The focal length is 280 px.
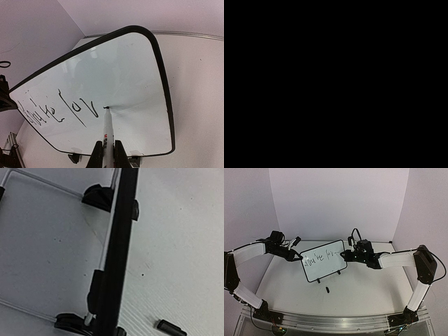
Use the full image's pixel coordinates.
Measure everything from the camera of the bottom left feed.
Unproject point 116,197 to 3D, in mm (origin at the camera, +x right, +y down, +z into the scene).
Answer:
(2, -17, 88)

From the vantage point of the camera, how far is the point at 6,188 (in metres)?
0.305

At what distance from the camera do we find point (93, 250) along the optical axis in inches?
12.90

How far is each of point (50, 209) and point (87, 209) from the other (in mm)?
48

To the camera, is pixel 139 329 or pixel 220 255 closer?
pixel 139 329

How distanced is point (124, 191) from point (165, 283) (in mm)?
284

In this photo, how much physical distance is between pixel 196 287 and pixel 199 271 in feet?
0.087

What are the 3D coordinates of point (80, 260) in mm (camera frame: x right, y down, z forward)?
(-36, 10, 315)

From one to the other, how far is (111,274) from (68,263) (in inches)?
9.25

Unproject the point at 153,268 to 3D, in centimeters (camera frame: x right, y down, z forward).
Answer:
(5.4, 2.2, 35.8)

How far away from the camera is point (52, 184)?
334 millimetres

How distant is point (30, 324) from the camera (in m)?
0.264

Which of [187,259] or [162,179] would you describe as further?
[162,179]

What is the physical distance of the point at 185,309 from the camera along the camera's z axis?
35.7 centimetres

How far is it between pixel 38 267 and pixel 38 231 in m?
0.043

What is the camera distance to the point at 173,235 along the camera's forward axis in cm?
39.6

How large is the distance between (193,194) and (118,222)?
0.405 metres

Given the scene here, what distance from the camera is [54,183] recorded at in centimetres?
33.6

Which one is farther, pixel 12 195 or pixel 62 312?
pixel 12 195

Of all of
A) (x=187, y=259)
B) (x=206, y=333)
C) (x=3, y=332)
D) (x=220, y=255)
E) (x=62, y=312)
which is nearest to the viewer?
(x=3, y=332)

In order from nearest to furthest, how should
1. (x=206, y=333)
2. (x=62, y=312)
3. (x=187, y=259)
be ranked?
(x=62, y=312) < (x=206, y=333) < (x=187, y=259)

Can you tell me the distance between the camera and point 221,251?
435mm

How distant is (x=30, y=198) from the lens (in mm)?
315
